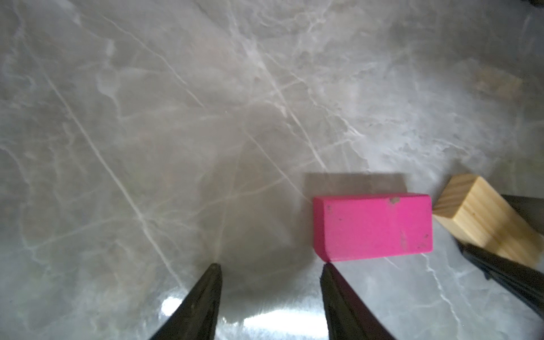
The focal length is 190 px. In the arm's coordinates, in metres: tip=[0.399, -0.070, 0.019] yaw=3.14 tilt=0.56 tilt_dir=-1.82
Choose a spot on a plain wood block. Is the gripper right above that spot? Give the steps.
Plain wood block: at (473, 211)
Where the gripper would land: (269, 269)
Error right in the picture: about 0.111 m
Error up in the picture: about 0.027 m
Picture right, in the arm's axes = (cos(yaw), sin(yaw)) = (cos(3.14), sin(3.14)) = (-1.000, 0.002)
Picture up, in the arm's axes = (-sin(yaw), cos(yaw)) = (-0.002, -1.000)
Move = error right * picture right + error up * picture up = 0.111 * (-1.000, 0.002) + 0.027 * (-0.002, -1.000) = (-0.111, -0.027) m
New position = tip + move = (0.399, -0.070) + (-0.111, -0.027) = (0.288, -0.097) m
Length of the move = sqrt((-0.111)^2 + (-0.027)^2) = 0.114 m
Lined up (within 0.02 m)? 0.114 >= 0.02, so no
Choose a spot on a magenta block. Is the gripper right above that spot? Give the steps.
Magenta block: at (365, 225)
Where the gripper would land: (269, 269)
Error right in the picture: about 0.046 m
Error up in the picture: about 0.023 m
Picture right, in the arm's axes = (cos(yaw), sin(yaw)) = (cos(3.14), sin(3.14)) = (-1.000, 0.002)
Picture up, in the arm's axes = (-sin(yaw), cos(yaw)) = (-0.002, -1.000)
Move = error right * picture right + error up * picture up = 0.046 * (-1.000, 0.002) + 0.023 * (-0.002, -1.000) = (-0.046, -0.023) m
New position = tip + move = (0.399, -0.070) + (-0.046, -0.023) = (0.353, -0.093) m
Length of the move = sqrt((-0.046)^2 + (-0.023)^2) = 0.051 m
Lined up (within 0.02 m)? 0.051 >= 0.02, so no
